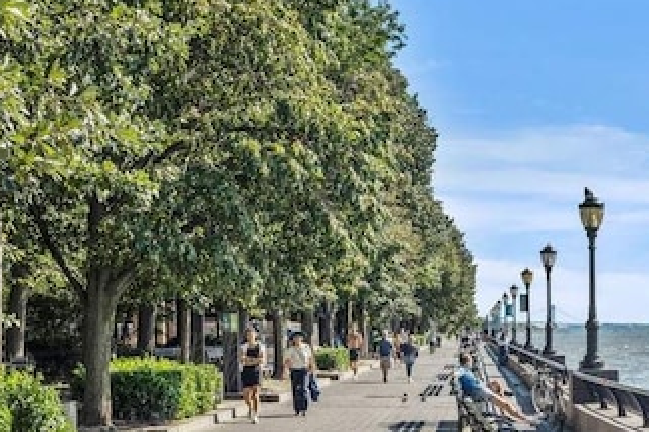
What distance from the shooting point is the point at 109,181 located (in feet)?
55.8

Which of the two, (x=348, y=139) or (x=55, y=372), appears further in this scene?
(x=55, y=372)

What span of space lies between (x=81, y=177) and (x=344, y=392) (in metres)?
22.7

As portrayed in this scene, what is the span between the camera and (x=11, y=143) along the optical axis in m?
10.8

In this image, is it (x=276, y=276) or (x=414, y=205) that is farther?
(x=414, y=205)

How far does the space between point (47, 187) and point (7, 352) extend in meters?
19.4

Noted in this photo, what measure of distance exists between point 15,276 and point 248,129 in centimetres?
1318

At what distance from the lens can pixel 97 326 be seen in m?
21.8

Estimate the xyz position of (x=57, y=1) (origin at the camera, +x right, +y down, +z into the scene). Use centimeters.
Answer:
(-277, -223, 1423)

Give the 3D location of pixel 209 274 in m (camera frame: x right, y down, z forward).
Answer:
(-1.72, 0.88, 20.60)

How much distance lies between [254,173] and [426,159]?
54144mm

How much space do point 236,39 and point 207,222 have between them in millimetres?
2805

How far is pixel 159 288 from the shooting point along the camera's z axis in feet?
77.3

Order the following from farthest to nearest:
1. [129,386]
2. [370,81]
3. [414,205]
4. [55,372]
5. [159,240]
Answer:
[414,205], [55,372], [370,81], [129,386], [159,240]

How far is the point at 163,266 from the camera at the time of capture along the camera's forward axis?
2007 cm

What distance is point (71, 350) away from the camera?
3913 centimetres

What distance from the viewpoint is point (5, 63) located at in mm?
11344

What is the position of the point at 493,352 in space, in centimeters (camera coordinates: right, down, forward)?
(992, 803, 7957)

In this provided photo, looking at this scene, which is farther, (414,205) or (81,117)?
(414,205)

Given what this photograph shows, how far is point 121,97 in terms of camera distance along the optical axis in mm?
17355

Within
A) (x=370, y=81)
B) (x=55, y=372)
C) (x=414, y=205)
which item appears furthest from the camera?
(x=414, y=205)

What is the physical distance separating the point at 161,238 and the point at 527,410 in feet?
42.6

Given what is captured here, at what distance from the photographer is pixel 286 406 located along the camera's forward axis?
30329mm
